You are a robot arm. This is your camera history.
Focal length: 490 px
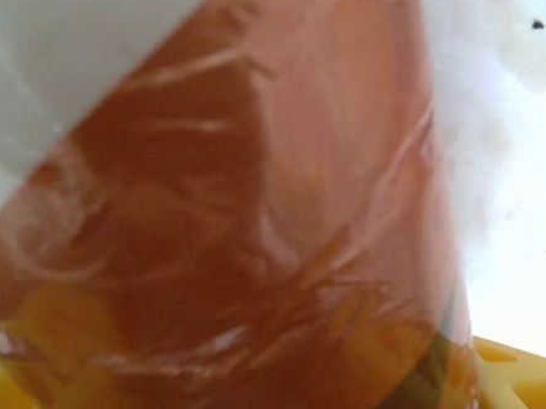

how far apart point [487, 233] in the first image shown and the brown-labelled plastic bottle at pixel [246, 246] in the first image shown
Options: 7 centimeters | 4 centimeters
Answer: 7 centimeters
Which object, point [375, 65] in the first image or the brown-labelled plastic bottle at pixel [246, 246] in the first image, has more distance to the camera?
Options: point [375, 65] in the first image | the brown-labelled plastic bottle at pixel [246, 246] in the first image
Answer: point [375, 65] in the first image
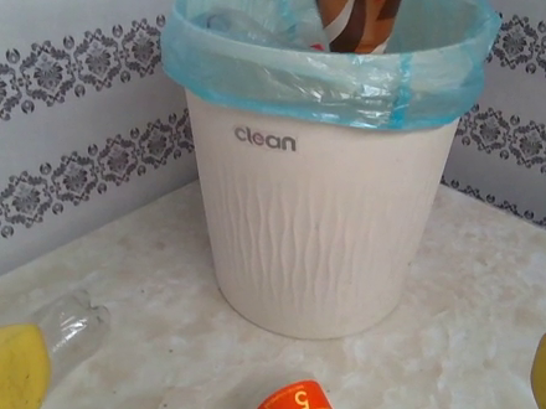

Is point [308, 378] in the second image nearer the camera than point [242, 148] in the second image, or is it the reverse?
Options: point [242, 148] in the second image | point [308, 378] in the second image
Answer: point [242, 148] in the second image
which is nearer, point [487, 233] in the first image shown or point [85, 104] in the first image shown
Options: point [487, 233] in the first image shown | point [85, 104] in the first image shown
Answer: point [85, 104] in the first image shown
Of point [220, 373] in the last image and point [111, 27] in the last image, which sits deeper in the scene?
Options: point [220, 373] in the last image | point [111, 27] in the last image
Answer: point [111, 27] in the last image
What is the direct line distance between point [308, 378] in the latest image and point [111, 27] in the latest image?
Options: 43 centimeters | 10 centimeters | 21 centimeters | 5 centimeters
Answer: 43 centimeters
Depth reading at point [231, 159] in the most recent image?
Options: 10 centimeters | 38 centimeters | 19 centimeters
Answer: 38 centimeters
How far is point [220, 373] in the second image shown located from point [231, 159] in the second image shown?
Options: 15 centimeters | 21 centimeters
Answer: 21 centimeters
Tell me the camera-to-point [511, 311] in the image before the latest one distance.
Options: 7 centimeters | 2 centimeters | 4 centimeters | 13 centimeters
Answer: 13 centimeters
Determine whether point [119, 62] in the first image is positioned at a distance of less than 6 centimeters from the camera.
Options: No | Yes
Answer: No
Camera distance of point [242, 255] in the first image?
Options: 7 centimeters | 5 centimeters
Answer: 7 centimeters
